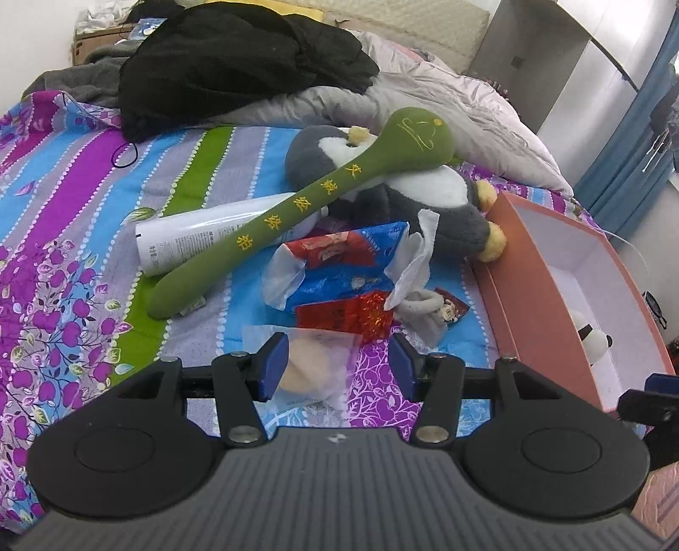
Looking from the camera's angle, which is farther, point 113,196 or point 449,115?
point 449,115

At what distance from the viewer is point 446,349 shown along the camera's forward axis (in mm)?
340

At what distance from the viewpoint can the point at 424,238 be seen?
32.0 centimetres

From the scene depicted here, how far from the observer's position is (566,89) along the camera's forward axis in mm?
1308

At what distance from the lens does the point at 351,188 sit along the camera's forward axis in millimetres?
357

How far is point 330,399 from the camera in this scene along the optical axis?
0.277m

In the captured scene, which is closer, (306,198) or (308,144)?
(306,198)

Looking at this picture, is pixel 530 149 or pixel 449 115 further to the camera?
pixel 530 149

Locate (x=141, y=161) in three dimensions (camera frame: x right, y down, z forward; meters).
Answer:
(-0.305, -0.161, 0.401)

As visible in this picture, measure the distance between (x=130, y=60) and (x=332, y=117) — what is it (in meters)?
0.444

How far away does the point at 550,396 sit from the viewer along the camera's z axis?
69mm

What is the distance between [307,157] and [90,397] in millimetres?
363

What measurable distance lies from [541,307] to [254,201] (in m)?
0.350

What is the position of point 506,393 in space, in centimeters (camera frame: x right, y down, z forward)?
(4.6, 3.5, 7.3)

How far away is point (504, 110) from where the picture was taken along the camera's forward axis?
1069mm

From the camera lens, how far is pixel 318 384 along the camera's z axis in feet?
0.891

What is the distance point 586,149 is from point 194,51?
2.437m

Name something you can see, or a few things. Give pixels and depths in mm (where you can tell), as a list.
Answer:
- black garment (238, 63): 423 mm
- clear bag (318, 360)
- grey penguin (407, 198): 384 mm
- bed (55, 237)
- green plush mallet (296, 211): 326 mm
- white tube (195, 237): 300 mm
